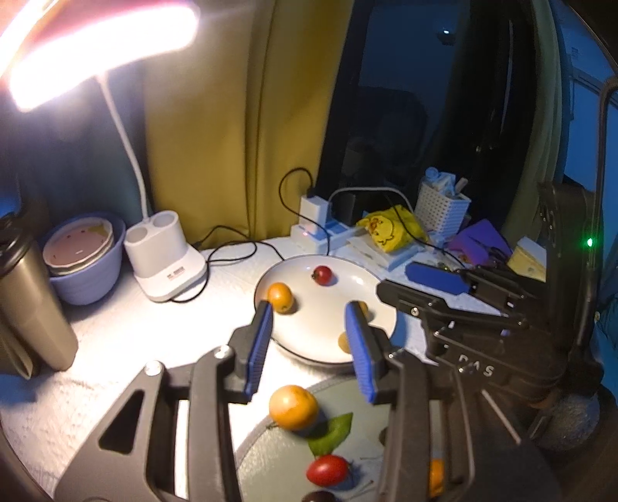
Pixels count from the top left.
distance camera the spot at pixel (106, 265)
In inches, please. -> 8.4 in
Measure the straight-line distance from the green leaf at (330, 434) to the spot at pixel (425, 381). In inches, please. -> 6.6 in
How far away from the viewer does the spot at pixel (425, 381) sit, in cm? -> 6.0 cm
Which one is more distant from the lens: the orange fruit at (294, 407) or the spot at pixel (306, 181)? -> The spot at pixel (306, 181)
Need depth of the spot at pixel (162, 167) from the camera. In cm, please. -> 26.8 cm
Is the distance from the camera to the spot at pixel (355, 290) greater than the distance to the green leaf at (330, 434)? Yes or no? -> Yes
